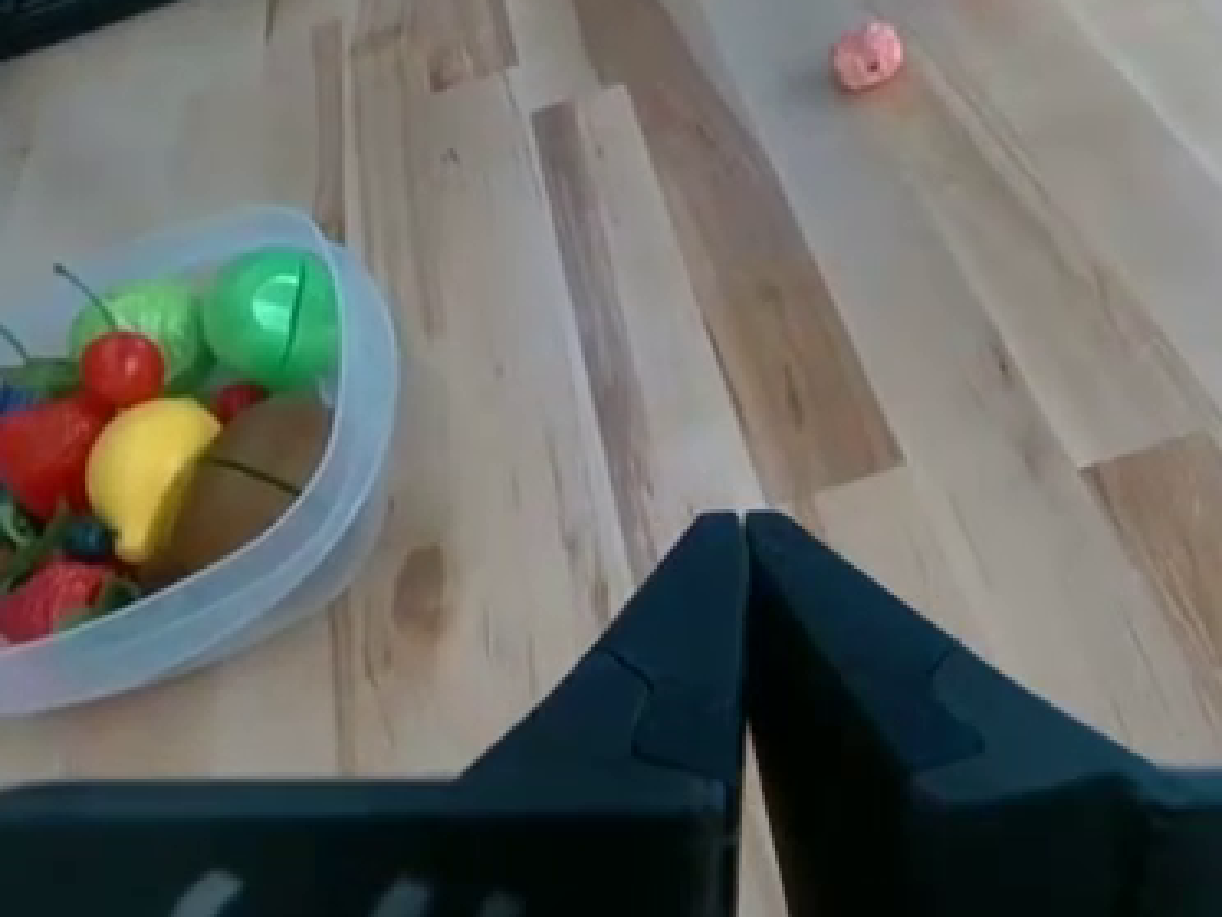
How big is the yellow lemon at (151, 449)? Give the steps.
Real size ≈ 4.3 cm
Edge pixels: (114, 527), (175, 399)
Size in the image = √((175 - 114)² + (527 - 399)²) = 142 px
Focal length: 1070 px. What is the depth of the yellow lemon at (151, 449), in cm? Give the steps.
Depth = focal length · real size / size in the image = 1070 · 4.3 / 142 = 32.4 cm
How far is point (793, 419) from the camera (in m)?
0.341
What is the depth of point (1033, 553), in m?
0.294
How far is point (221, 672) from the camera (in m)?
0.328
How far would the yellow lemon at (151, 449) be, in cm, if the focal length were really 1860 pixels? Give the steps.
Depth = focal length · real size / size in the image = 1860 · 4.3 / 142 = 56.3 cm
